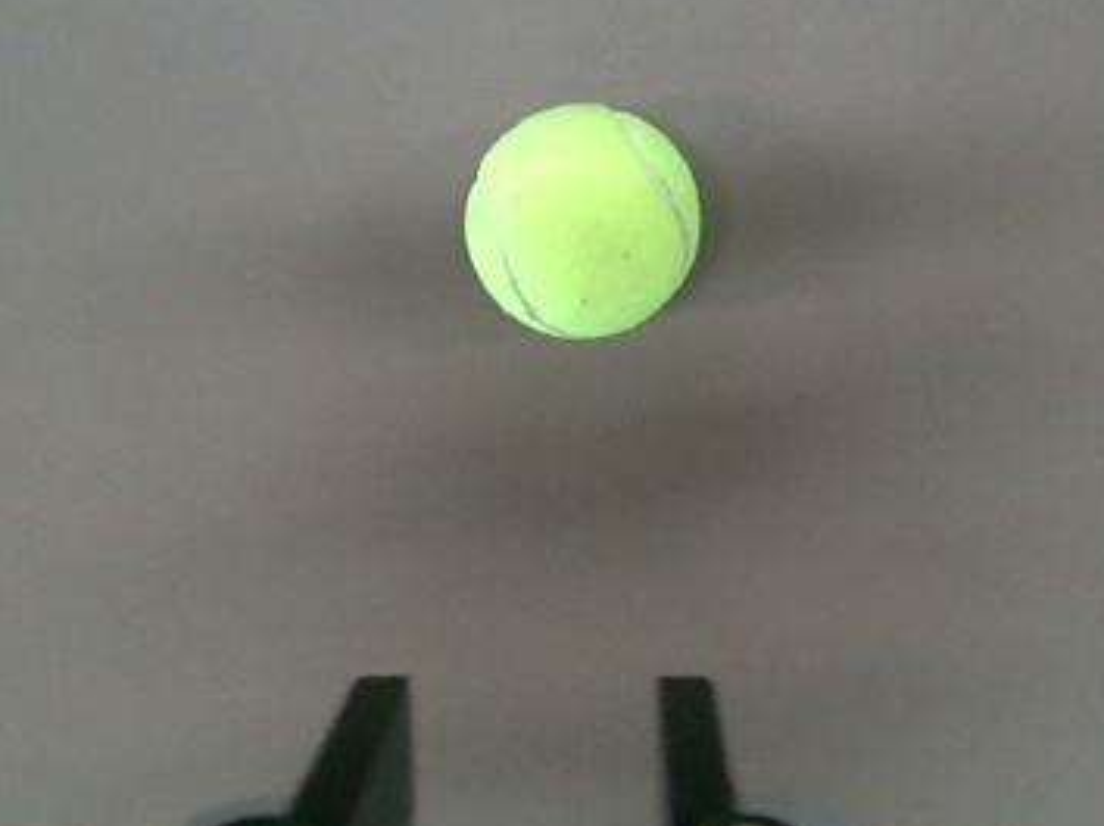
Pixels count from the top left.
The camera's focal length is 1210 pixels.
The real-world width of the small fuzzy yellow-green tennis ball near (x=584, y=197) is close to 6.4 centimetres.
